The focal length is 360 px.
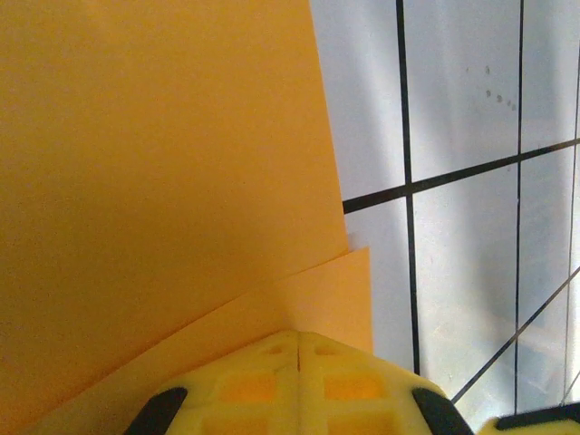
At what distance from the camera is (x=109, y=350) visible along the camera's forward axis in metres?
0.065

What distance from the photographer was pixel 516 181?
0.599 ft

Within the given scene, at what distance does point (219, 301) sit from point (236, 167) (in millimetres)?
30

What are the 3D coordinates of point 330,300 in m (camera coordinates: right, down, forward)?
(0.012, 0.023, 0.101)

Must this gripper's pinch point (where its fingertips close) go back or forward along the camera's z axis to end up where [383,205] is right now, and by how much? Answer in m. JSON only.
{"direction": "forward", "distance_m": 0.021}

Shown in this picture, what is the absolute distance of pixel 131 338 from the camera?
0.221ft

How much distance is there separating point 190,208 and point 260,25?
44 millimetres

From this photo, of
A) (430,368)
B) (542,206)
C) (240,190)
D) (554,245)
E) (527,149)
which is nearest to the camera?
(240,190)

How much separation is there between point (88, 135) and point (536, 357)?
280 mm

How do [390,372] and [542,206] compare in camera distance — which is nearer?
[390,372]

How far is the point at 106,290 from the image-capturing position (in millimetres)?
64

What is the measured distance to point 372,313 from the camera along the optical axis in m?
0.116

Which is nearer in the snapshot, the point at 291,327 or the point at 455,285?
the point at 291,327

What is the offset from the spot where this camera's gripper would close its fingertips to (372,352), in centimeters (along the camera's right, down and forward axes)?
(2.6, 0.9, 2.3)

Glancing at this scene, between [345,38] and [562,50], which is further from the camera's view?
[562,50]

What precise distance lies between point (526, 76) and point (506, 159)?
0.153 ft

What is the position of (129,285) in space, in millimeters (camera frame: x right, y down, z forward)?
(-30, 12, 66)

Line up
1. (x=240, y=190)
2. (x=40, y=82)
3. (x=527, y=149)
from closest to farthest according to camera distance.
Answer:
(x=40, y=82) → (x=240, y=190) → (x=527, y=149)

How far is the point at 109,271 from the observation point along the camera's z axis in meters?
0.064

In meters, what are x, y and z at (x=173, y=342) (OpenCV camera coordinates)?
(-0.023, 0.025, 0.072)

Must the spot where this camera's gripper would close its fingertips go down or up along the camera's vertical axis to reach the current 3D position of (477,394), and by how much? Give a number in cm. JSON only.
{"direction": "down", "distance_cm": 5.3}

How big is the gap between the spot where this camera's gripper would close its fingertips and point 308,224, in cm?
3.3

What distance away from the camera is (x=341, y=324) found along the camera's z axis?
10.6 centimetres

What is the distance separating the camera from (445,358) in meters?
0.151

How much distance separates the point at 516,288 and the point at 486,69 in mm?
119

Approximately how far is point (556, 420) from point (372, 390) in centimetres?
10.8

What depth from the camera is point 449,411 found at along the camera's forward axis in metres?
0.058
